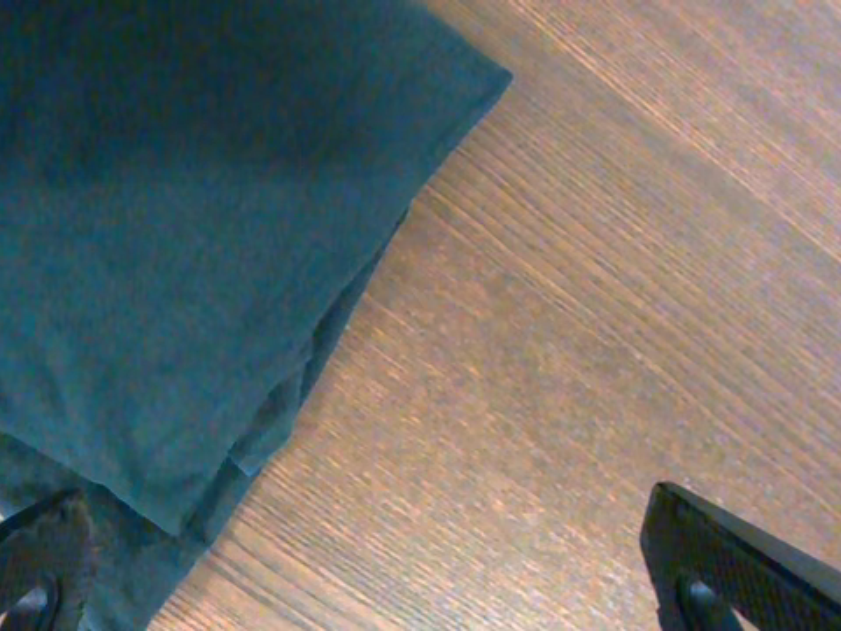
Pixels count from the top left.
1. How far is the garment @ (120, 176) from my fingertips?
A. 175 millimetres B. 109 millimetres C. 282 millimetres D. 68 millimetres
A. 175 millimetres
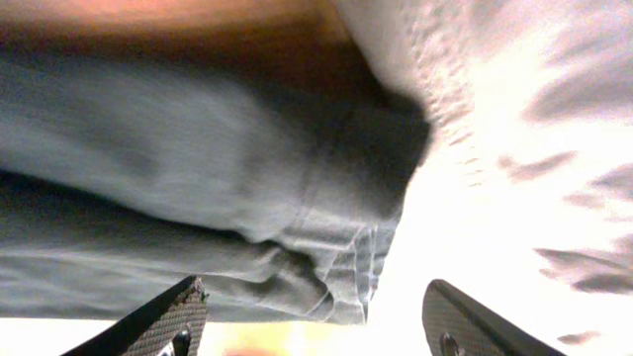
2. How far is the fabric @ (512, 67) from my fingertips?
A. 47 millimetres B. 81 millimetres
B. 81 millimetres
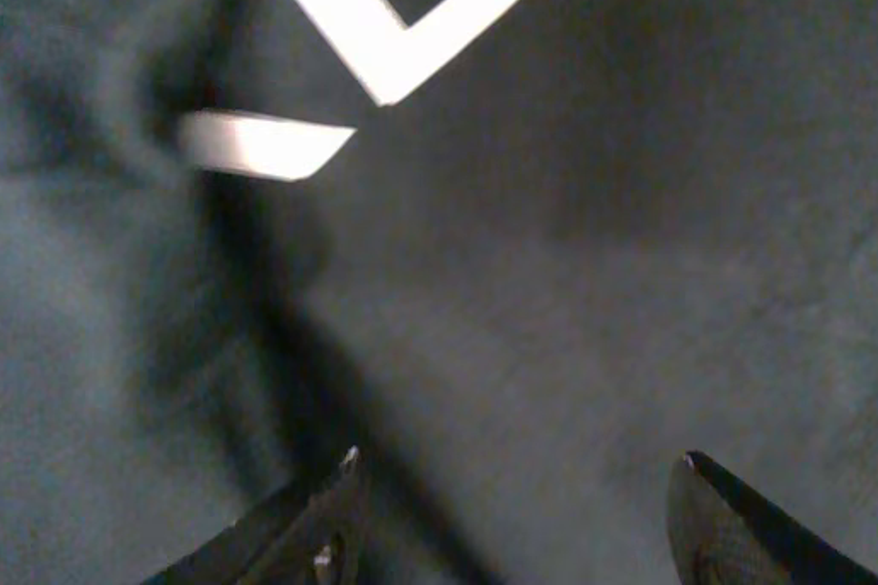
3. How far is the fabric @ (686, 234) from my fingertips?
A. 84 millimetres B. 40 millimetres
A. 84 millimetres
